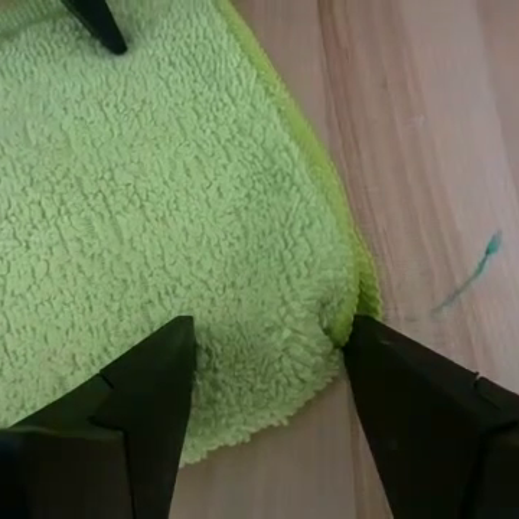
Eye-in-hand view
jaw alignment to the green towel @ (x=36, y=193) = Left 0.06 metres, then up 0.03 metres.
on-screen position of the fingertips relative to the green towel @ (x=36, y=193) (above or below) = Below.
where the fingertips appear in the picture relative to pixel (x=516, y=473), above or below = Above.
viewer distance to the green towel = 0.13 metres.
